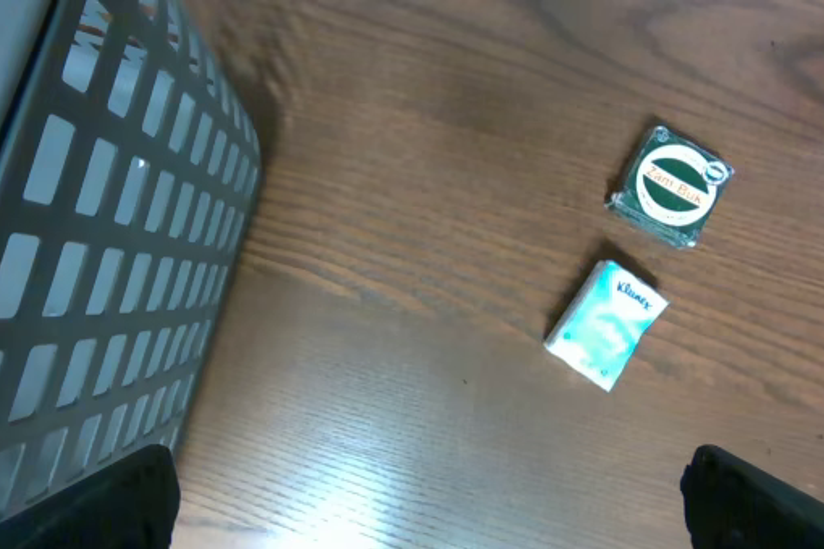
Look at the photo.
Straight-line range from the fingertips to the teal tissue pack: 28.4 centimeters.
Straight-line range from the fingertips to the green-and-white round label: 33.3 centimeters.
